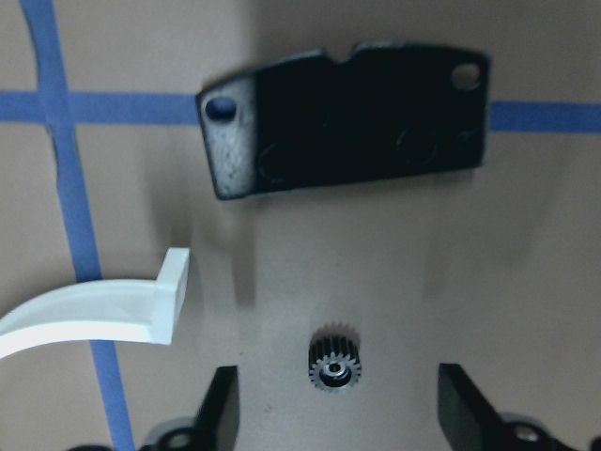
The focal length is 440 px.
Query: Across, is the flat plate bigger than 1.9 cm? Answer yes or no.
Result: Yes
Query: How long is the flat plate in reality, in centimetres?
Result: About 8.8 cm, I think.
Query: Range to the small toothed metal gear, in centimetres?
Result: Close to 17.4 cm.
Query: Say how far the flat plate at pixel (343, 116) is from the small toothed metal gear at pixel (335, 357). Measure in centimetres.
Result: About 9.5 cm apart.
